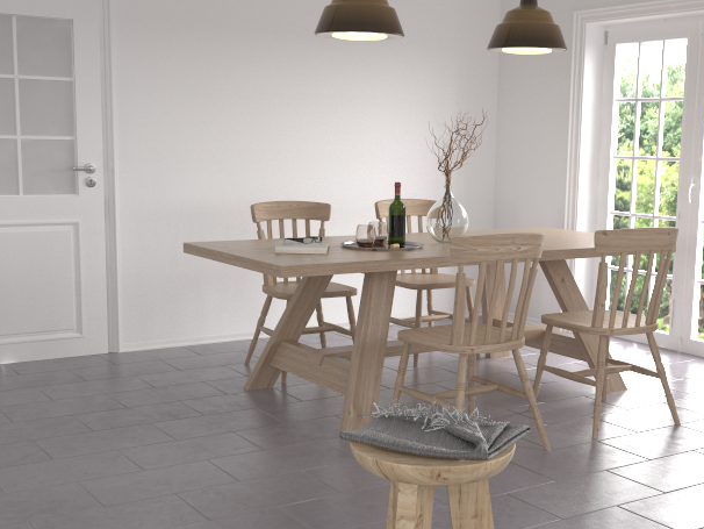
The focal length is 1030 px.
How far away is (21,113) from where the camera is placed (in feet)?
18.6

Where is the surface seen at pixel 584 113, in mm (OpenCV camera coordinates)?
(1505, -976, 6620)

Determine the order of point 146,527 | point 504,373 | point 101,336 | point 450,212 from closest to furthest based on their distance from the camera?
point 146,527, point 450,212, point 504,373, point 101,336

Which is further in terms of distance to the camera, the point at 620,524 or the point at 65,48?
the point at 65,48

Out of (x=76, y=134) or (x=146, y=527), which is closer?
(x=146, y=527)

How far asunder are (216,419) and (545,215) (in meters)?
3.14

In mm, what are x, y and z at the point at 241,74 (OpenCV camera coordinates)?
(-657, -1128, 6256)

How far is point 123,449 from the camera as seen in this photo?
13.7 ft

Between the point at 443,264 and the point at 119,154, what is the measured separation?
2.30 m

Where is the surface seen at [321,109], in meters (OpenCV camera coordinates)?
(-0.19, -0.97, 6.56)

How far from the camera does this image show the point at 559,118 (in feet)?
22.1

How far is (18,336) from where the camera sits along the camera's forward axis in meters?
5.75

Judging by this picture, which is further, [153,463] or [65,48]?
[65,48]

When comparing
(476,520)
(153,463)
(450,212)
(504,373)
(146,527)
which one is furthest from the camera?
(504,373)

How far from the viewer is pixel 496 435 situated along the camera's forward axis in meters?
2.67

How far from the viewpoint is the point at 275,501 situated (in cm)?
358

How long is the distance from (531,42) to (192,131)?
2.13 m

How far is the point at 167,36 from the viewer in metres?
6.00

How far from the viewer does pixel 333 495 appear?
3.64 meters

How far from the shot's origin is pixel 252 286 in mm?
6446

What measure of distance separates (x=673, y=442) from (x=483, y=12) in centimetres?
381

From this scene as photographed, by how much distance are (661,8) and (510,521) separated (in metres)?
3.74

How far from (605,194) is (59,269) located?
342 cm
